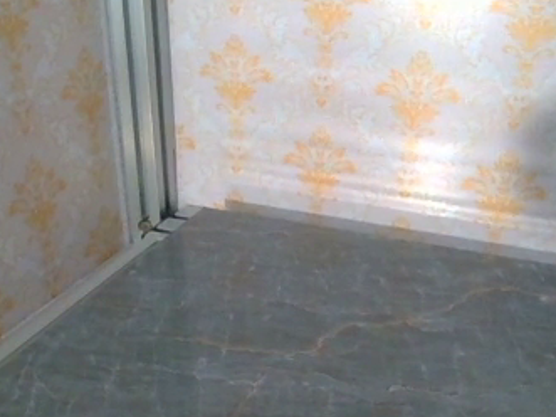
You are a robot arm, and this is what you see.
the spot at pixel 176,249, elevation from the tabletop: 0 mm
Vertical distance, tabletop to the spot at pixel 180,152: 29 mm
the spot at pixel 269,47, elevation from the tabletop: 120 mm
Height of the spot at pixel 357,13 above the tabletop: 148 mm
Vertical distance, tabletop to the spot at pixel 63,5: 149 mm
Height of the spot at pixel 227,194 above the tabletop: 0 mm
